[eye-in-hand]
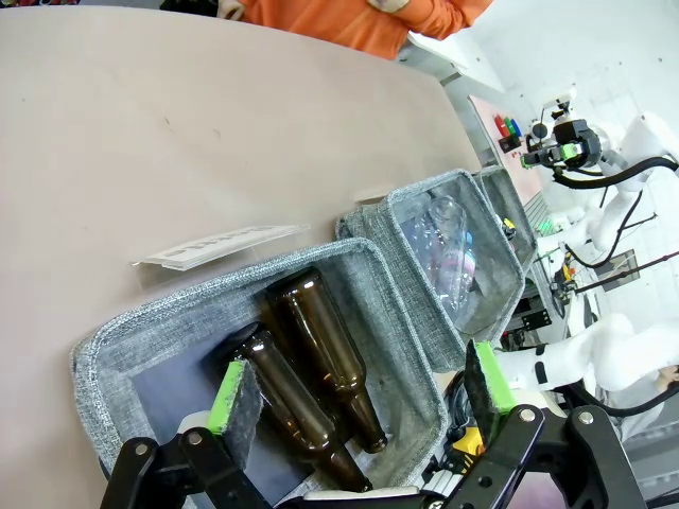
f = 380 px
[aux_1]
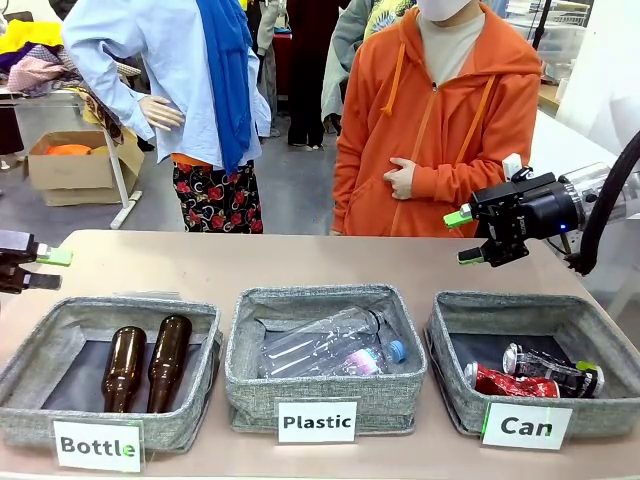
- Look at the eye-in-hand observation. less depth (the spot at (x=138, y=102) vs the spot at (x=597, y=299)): the spot at (x=138, y=102)
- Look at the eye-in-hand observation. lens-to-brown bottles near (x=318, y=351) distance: 33 centimeters
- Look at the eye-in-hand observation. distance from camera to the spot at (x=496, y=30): 226 centimeters
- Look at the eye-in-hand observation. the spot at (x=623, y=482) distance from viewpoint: 6 centimeters
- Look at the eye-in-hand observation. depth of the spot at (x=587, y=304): 220 centimeters
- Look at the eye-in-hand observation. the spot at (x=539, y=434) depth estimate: 9 centimeters
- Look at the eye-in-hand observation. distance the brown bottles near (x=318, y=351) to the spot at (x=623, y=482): 28 centimeters
